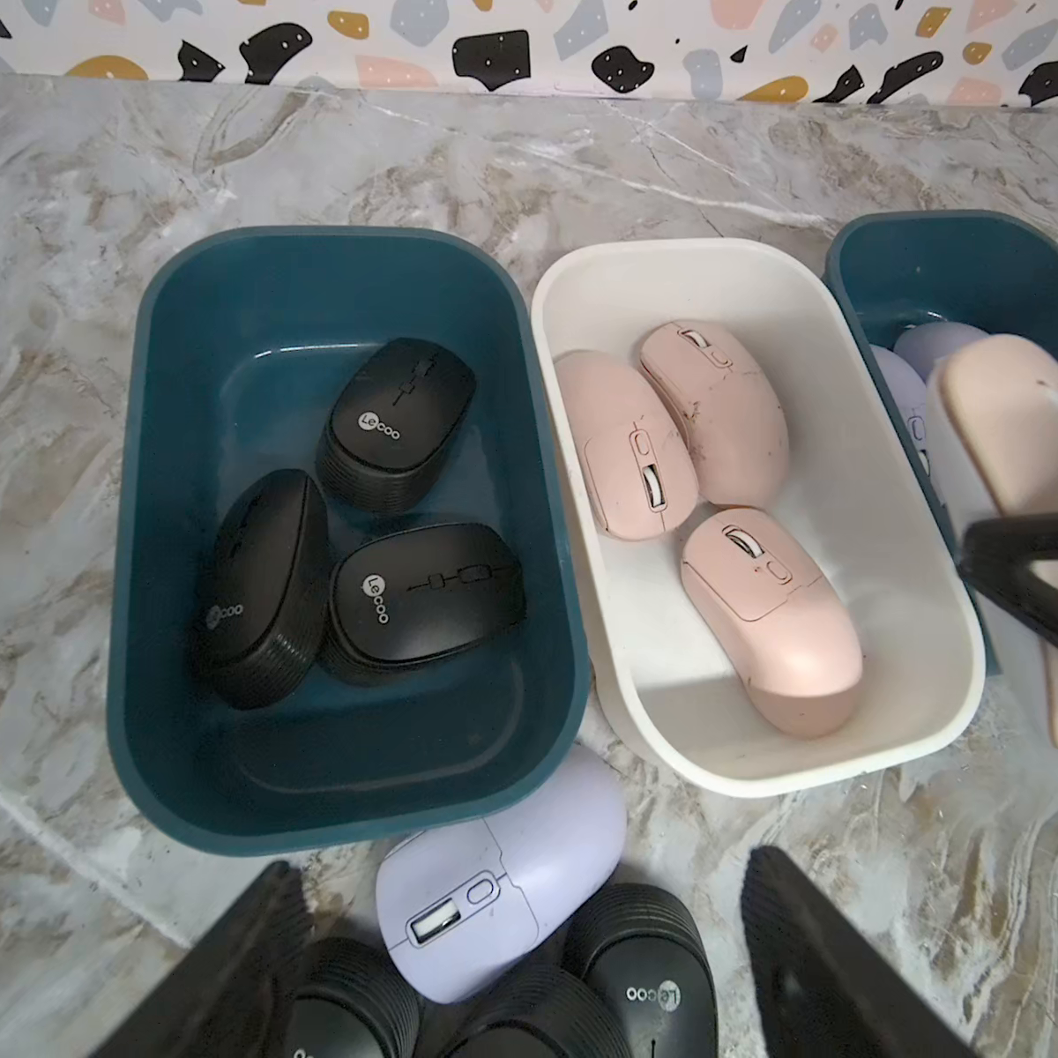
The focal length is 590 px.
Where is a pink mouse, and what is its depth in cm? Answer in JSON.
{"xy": [762, 592], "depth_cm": 27.3}
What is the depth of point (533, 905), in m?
0.221
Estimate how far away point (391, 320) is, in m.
0.313
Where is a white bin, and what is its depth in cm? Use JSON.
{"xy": [679, 711], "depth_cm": 28.3}
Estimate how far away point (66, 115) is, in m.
0.359
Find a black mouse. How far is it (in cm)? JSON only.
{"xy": [397, 413], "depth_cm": 28.1}
